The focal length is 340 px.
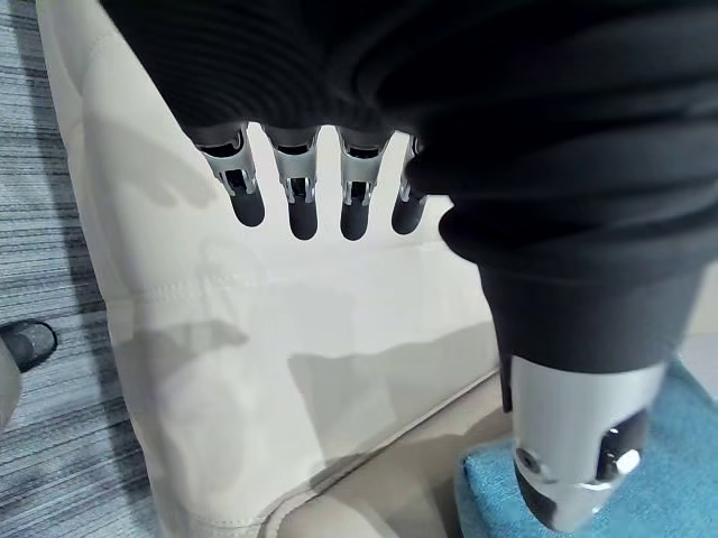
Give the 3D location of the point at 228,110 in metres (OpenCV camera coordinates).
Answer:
(-0.034, -0.040, 0.081)

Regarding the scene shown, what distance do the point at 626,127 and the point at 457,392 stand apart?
1.168 feet

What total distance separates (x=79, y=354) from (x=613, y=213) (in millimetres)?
708

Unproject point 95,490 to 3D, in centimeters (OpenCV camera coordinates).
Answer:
(-43.4, 33.7, 53.6)

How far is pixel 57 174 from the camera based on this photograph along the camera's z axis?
0.543m

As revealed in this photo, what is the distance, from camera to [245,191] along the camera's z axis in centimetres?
14.3

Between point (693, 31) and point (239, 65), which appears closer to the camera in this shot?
point (693, 31)

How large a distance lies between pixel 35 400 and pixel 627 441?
28.41 inches

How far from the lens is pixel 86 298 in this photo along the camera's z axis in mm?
554

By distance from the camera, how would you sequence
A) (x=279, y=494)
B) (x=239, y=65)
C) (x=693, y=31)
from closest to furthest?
(x=693, y=31) → (x=239, y=65) → (x=279, y=494)

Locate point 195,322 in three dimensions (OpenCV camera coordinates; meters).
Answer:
(-0.131, 0.033, 0.258)

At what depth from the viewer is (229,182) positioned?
137 millimetres

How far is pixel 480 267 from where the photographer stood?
0.076m

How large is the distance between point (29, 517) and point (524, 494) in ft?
2.420

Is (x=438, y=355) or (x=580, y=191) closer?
(x=580, y=191)

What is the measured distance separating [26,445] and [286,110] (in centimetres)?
70.2

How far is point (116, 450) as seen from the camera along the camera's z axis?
0.556m

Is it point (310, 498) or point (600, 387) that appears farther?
point (310, 498)

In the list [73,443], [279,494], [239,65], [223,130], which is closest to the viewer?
[239,65]

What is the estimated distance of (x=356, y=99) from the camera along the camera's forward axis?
7.4cm

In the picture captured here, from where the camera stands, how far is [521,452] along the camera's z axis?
0.300ft

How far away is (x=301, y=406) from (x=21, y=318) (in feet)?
1.669

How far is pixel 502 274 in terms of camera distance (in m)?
0.071
